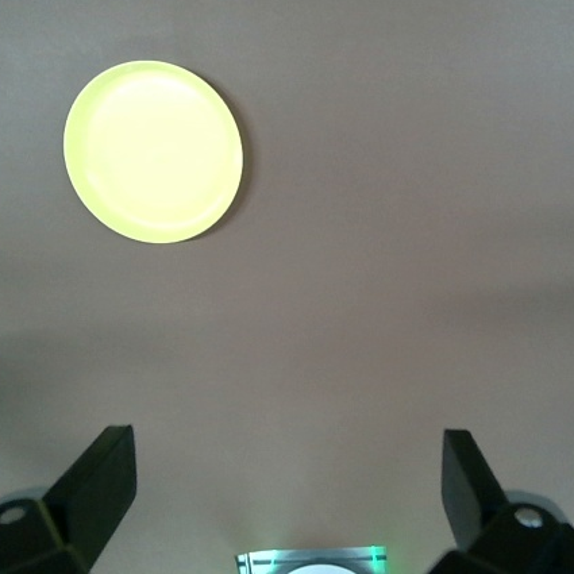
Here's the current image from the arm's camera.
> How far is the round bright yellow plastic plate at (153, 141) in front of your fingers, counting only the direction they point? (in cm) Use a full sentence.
The along-axis distance from the fingertips to the round bright yellow plastic plate at (153, 141) works out to 39.7 centimeters.
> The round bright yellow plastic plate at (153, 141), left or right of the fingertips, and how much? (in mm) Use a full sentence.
To line the gripper up with the round bright yellow plastic plate at (153, 141), it needs to move 168 millimeters to the left.
